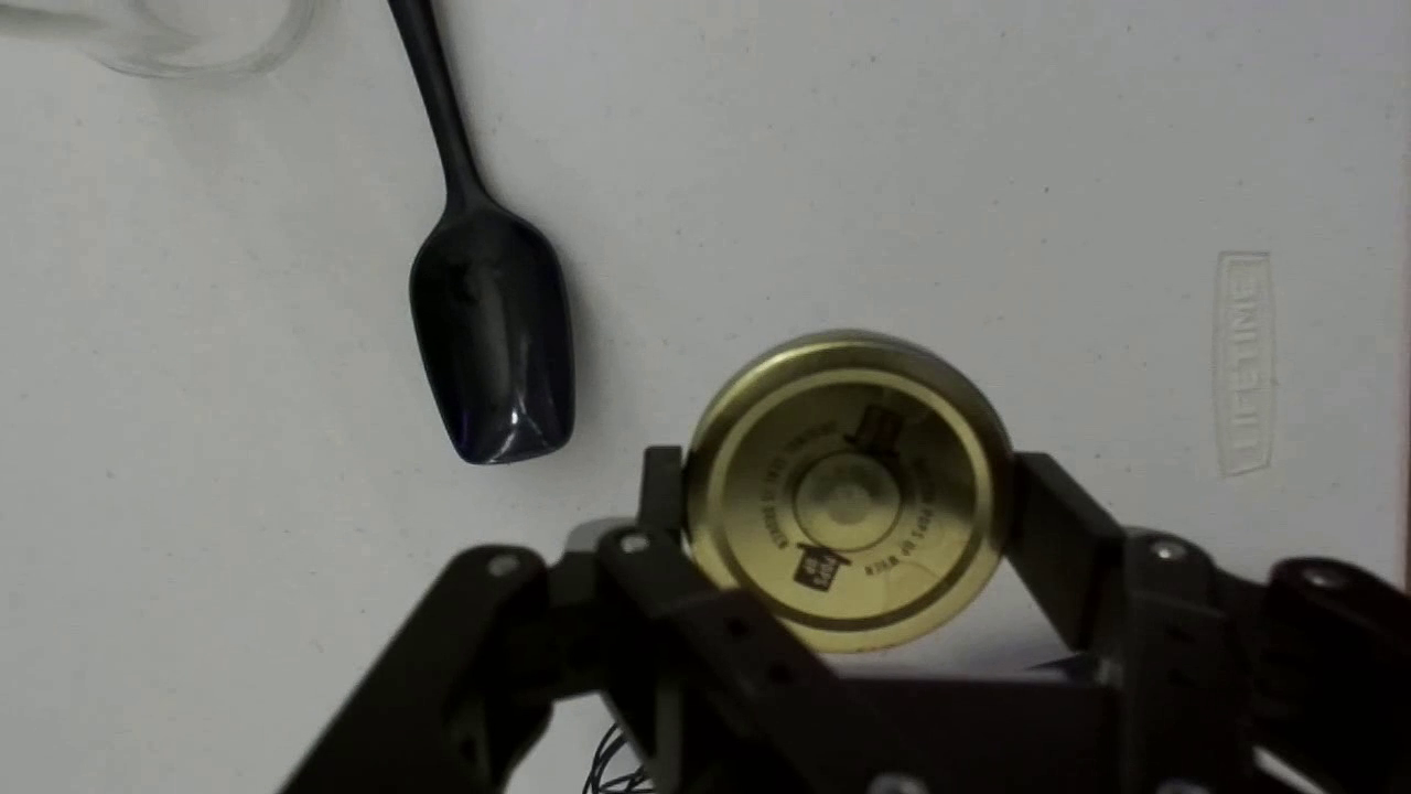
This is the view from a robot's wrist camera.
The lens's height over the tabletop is 27.9 centimetres.
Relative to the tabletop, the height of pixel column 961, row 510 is 12.9 centimetres.
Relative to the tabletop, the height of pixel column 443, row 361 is 2.2 centimetres.
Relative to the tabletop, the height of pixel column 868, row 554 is 13.1 centimetres.
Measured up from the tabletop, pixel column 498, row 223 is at 1.6 centimetres.
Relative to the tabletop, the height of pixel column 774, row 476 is 13.1 centimetres.
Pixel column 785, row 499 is 13.1 centimetres above the tabletop.
